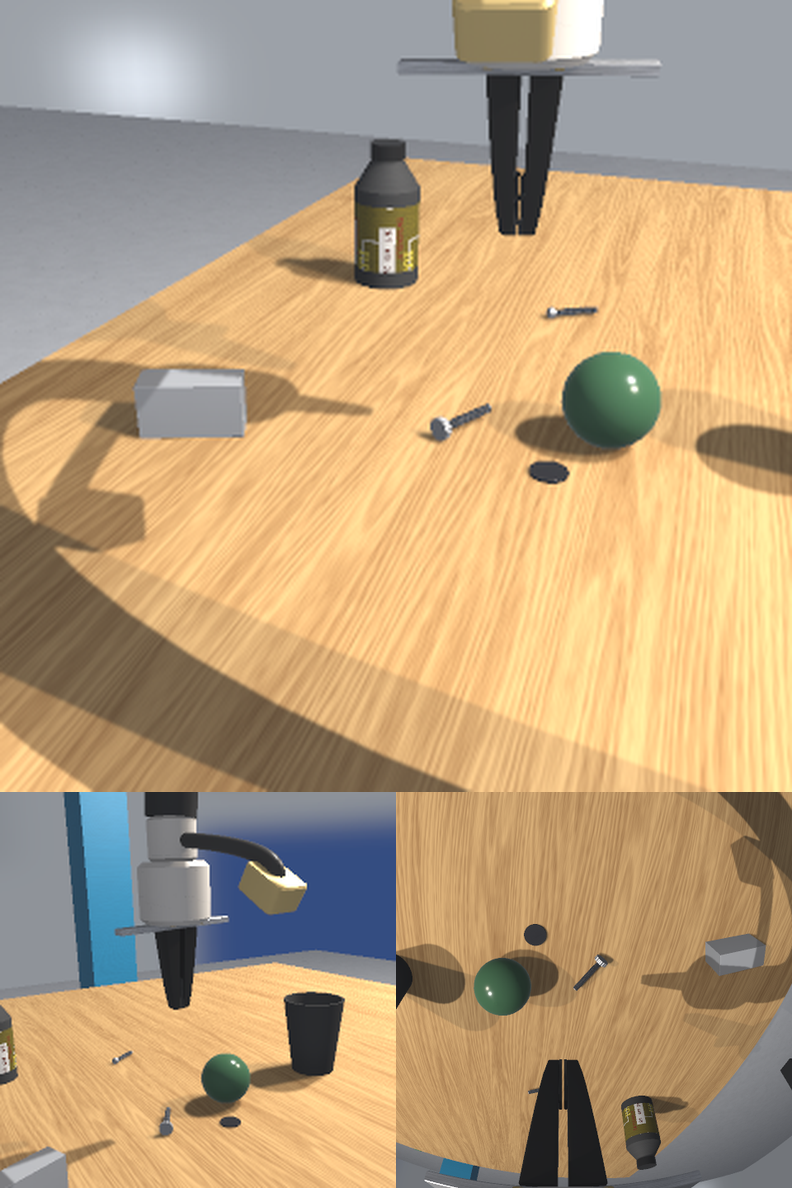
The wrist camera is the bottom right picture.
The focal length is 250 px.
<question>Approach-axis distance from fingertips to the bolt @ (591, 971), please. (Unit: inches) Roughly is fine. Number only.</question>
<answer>4</answer>
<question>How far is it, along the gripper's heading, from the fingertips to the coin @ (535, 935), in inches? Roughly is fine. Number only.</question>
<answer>5</answer>
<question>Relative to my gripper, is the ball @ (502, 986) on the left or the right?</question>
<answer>left</answer>
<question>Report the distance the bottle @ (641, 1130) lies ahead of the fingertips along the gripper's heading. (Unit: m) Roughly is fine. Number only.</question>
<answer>0.06</answer>
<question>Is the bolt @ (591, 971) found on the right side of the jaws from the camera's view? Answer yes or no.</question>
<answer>yes</answer>
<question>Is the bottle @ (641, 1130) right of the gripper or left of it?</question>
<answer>right</answer>
